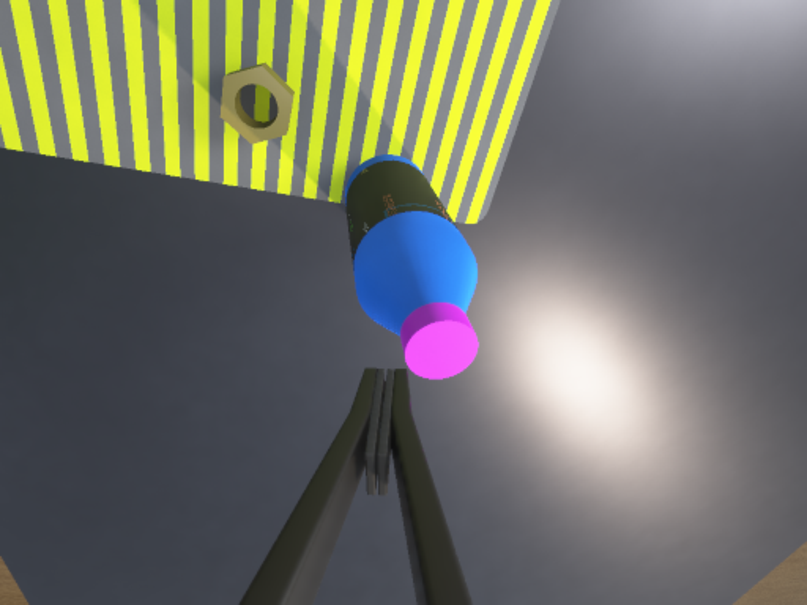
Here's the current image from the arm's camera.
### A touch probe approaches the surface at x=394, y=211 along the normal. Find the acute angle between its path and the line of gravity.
~90°.

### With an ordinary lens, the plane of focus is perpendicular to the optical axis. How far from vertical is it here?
~55°.

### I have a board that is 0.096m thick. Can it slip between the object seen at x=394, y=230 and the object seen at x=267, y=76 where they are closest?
No.

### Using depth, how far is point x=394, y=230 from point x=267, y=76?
~0.130m.

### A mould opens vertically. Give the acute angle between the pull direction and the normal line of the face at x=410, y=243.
~63°.

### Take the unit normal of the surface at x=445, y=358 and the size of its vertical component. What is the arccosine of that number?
~0°.

